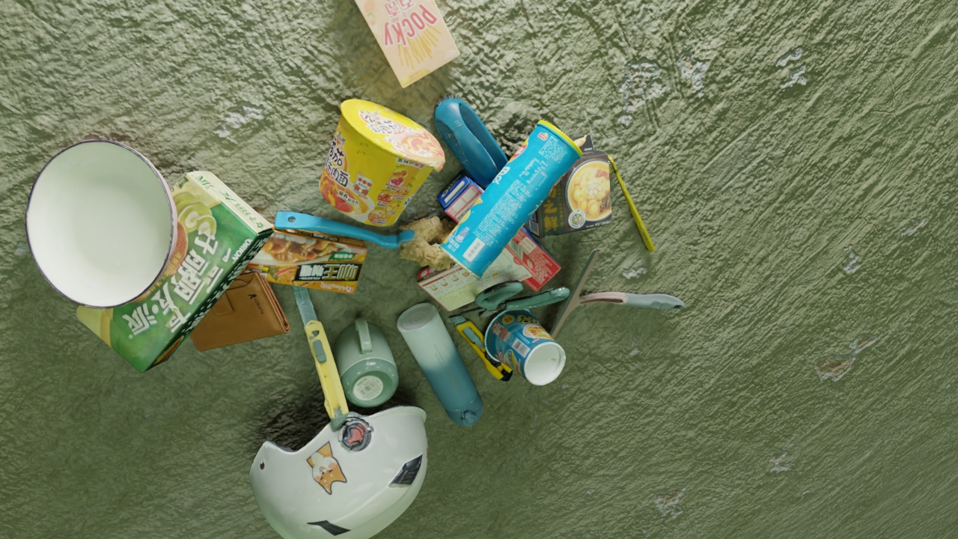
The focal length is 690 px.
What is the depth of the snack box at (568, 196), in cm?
96.5
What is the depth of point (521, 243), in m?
0.954
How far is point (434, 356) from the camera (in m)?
1.024
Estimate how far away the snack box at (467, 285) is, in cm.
97.8
